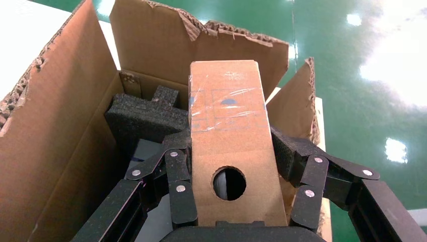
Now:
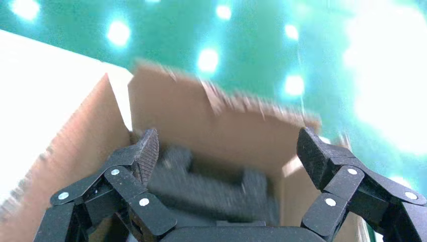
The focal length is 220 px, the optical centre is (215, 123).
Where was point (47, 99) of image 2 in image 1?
[36, 47]
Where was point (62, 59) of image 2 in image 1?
[46, 9]
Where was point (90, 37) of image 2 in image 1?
out of view
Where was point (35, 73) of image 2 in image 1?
[21, 23]
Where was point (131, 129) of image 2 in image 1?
[119, 69]
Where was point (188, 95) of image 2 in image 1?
[165, 22]
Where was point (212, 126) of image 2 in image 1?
[191, 55]
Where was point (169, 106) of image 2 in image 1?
[150, 37]
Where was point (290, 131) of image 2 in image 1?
[261, 52]
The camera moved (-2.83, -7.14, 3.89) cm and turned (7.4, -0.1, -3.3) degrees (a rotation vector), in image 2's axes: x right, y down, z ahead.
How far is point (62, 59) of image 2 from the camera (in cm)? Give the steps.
Same point in image 1: (46, 9)
Lens distortion: small
Corrected for the turn = (46, 9) rotated by (-7.4, 0.1, 3.3) degrees = (62, 34)
Shift in y = 34 - 59 = -25 px
Pixels from centre = 34 - 123 = -89 px
Depth = (focal length * move down - pixels from centre * move ahead) / shift = (220 * (-7.14) - (-89) * 3.89) / (-25) = (-1570.8 - (-346.21)) / (-25) = -1224.59 / (-25) = 49.0 cm
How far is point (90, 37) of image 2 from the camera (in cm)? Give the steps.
Same point in image 1: out of view, so can't triangulate
Depth: about 54.4 cm
